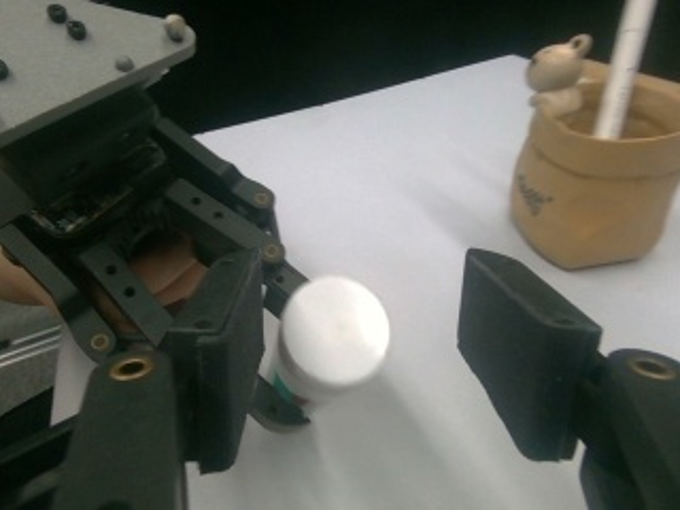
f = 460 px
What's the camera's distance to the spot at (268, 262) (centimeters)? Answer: Around 16.0 cm.
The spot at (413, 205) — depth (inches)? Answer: Around 12.7 in.
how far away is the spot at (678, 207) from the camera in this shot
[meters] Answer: Around 0.296 m.
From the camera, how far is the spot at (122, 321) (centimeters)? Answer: Around 14.8 cm.
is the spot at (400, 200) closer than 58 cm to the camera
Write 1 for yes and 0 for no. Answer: 1
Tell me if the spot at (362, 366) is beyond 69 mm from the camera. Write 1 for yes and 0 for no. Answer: 1
